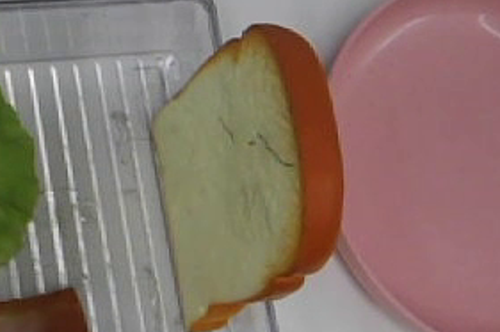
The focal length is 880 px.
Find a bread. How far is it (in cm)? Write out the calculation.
Pixel: (248, 158)
Edge pixels: (229, 42), (271, 296)
Span in the image = sqrt((271 - 229)**2 + (296 - 42)**2) = 257 px
Physical span ~ 10.1 cm
Distance = focal length * physical span / span in the image = 880 * 10.1 / 257 = 34.6 cm
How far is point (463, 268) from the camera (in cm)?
46.0
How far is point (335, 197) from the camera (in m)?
0.30
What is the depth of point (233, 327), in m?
0.43
